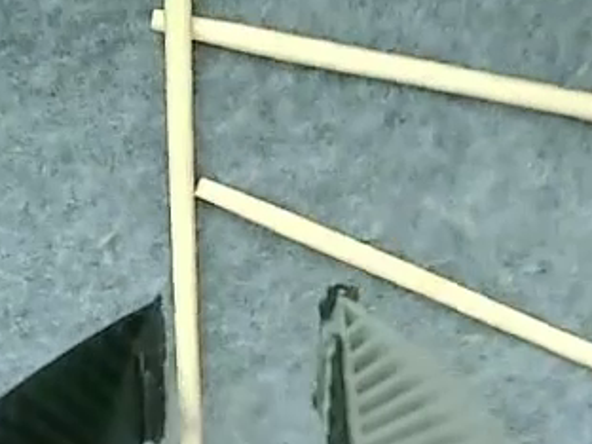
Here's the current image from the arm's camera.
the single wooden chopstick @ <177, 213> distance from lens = 19.8 cm
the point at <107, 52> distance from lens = 18.2 cm
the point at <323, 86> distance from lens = 18.8 cm
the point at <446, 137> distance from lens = 19.5 cm
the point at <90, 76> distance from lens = 18.4 cm
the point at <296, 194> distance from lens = 20.0 cm
